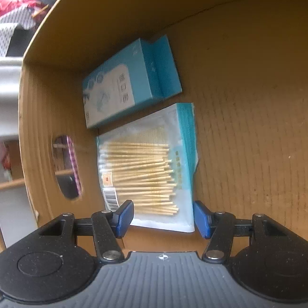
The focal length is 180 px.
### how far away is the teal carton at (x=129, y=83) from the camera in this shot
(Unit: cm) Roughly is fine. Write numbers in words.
sixteen centimetres

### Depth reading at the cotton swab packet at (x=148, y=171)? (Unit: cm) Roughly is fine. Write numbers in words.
seventeen centimetres

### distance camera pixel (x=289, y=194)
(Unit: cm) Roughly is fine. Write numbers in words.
ten centimetres

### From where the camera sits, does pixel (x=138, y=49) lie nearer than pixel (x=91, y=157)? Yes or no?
yes

